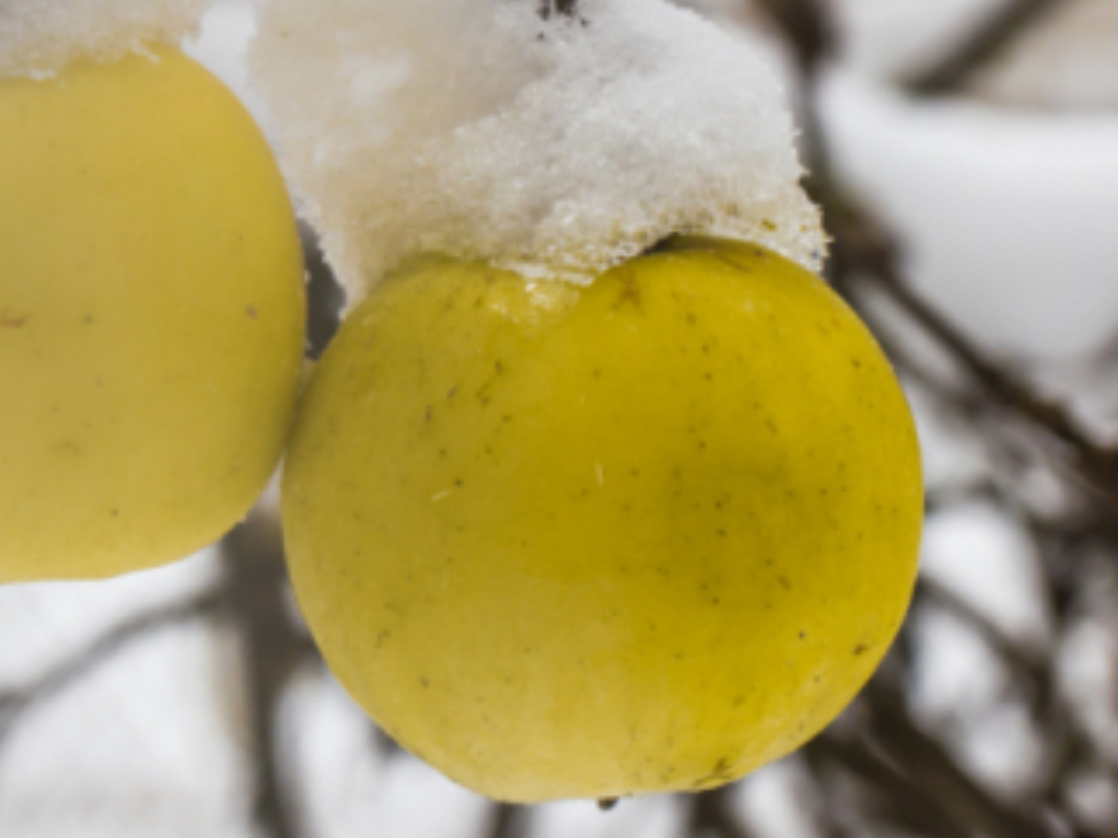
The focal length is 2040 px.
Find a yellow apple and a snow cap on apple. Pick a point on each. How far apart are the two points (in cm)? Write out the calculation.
Yellow apple: pixel (603, 517), depth ~ 20.9 cm
Snow cap on apple: pixel (507, 109), depth ~ 23.8 cm
Offset in the image plane ~ 4.3 cm
Depth offset = 23.8 - 20.9 = 2.9 cm
Straight-line distance = sqrt(offset in the image plane**2 + depth offset**2) = sqrt(4.3**2 + 2.9**2) = 5.2 cm
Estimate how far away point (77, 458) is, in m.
0.216
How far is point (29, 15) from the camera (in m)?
0.225
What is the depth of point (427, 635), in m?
0.211
